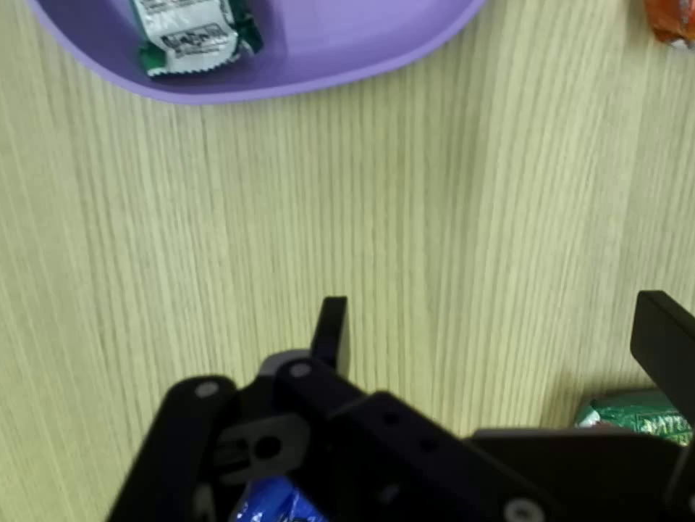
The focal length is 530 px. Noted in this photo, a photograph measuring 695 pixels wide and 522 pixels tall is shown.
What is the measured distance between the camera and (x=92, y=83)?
0.780ft

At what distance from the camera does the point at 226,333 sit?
0.28m

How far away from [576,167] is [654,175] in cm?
3.7

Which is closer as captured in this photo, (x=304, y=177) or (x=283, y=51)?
(x=283, y=51)

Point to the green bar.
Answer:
(637, 417)

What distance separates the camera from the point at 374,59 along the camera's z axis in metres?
0.20

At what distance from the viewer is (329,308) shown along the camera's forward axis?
14.8 cm

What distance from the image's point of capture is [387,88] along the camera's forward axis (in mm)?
229

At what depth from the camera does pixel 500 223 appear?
0.25 metres

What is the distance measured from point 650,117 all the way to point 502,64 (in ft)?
0.23

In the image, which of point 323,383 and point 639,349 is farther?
point 639,349

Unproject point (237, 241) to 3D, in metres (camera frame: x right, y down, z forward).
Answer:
(-0.052, -0.010, 0.259)

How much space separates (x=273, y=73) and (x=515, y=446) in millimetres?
181

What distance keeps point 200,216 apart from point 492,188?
13.8 centimetres

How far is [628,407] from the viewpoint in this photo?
262mm

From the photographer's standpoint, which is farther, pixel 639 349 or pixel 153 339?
pixel 153 339

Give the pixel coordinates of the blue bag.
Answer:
(279, 501)

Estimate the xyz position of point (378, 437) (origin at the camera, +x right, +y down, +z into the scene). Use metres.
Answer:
(0.005, 0.028, 0.084)

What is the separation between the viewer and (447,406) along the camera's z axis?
286 millimetres
